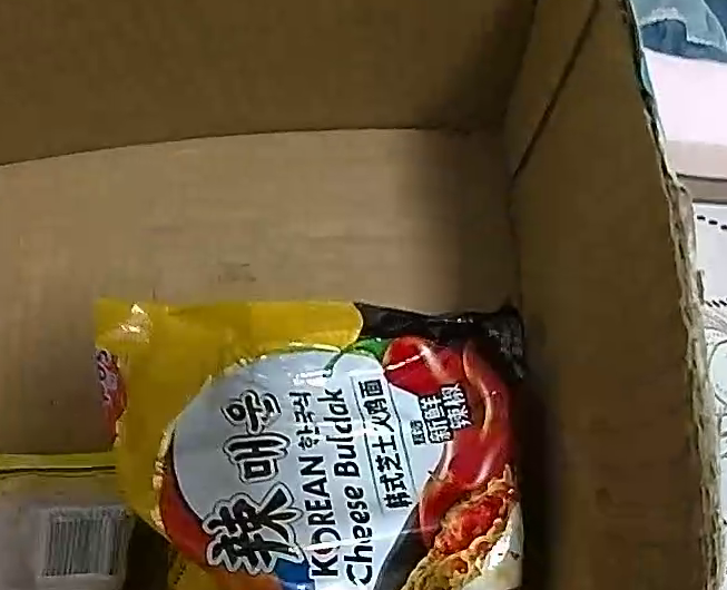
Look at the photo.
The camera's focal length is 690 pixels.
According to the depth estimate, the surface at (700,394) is 10.2cm from the camera.
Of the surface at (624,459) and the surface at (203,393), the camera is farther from the surface at (203,393).
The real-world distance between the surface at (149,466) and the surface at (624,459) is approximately 11.2cm.
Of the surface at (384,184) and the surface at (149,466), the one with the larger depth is the surface at (384,184).
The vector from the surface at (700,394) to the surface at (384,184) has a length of 13.6cm.
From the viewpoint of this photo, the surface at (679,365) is 10.7cm away.
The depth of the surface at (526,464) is 18.0cm.
